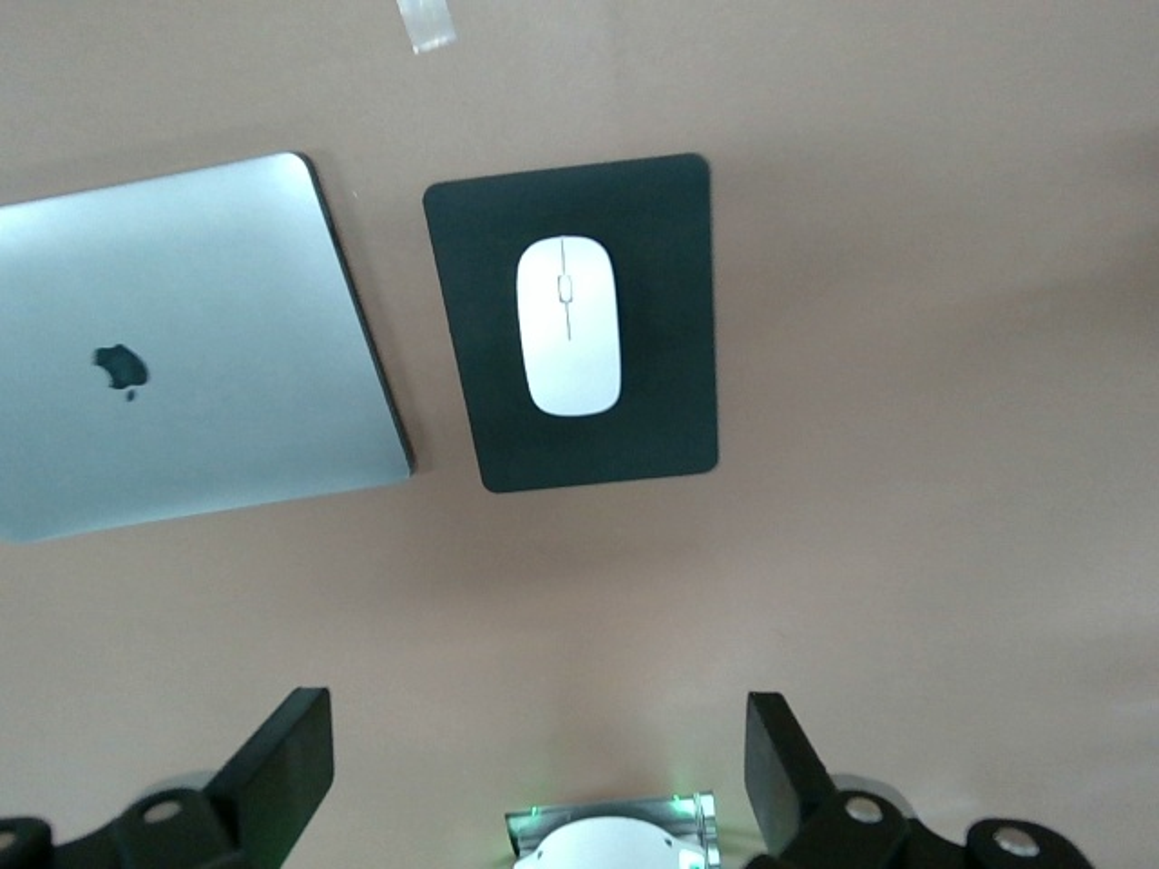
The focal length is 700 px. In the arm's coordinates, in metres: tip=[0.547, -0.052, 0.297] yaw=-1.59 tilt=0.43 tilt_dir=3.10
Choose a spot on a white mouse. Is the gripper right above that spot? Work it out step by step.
White mouse: pixel (565, 281)
Going straight down, the gripper lands at: (568, 307)
Offset right in the image ≈ -0.001 m
Offset up in the image ≈ 0.016 m
Image right, in the arm's axes = (cos(yaw), sin(yaw)) = (cos(-1.59), sin(-1.59)) = (-0.019, -1.000)
Image up, in the arm's axes = (-sin(yaw), cos(yaw)) = (1.000, -0.019)
Move = offset right * image right + offset up * image up = -0.001 * (-0.019, -1.000) + 0.016 * (1.000, -0.019) = (0.016, 0.001) m
New position = tip + move = (0.547, -0.052) + (0.016, 0.001) = (0.563, -0.051) m
Distance to move = sqrt(0.016^2 + 0.001^2) = 0.016 m
Lined up (within 0.02 m)? 0.016 < 0.02, so yes
